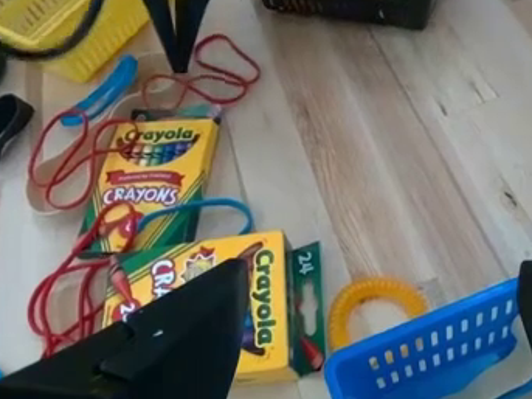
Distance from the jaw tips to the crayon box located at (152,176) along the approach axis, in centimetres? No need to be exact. 21 cm
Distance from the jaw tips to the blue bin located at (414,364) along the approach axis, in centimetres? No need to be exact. 9 cm
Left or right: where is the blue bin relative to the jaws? Right
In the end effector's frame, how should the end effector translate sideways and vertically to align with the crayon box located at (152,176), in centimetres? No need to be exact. Left: 13 cm, then down: 5 cm
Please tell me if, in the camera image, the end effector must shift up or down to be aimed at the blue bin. Down
